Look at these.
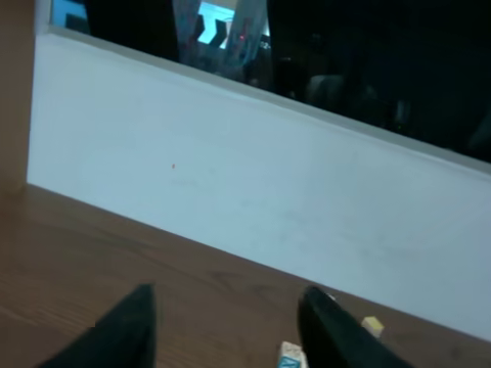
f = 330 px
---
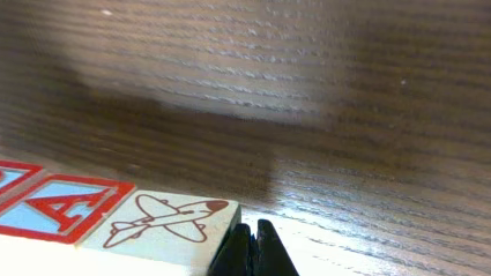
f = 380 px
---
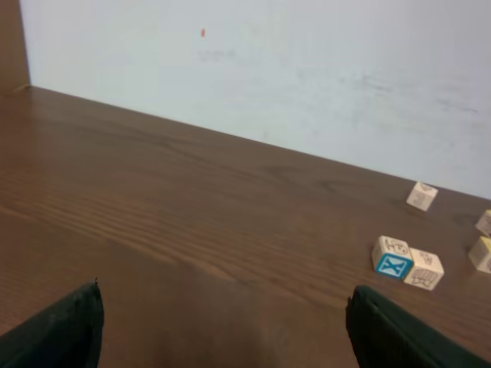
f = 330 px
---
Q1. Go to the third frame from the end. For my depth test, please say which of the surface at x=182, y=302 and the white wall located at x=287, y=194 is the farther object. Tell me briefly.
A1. The white wall located at x=287, y=194 is more distant.

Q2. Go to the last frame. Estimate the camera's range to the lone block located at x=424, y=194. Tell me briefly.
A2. Approximately 51.1 cm.

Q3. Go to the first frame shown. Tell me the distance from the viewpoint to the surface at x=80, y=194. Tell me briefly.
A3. Somewhere near 79.2 cm.

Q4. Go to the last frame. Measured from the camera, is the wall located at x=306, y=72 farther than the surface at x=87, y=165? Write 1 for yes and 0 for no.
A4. 1

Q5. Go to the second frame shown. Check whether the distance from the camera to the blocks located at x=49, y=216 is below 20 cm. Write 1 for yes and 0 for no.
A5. 1

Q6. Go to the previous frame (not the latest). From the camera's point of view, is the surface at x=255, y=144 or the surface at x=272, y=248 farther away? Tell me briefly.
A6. Farther: the surface at x=255, y=144

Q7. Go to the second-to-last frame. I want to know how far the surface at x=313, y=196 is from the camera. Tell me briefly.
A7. The surface at x=313, y=196 sits about 12.6 cm away.

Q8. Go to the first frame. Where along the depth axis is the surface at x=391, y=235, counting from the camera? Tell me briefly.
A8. Approximately 73.4 cm.

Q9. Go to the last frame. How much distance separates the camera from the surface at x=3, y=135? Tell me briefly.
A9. It's about 47.3 cm away.

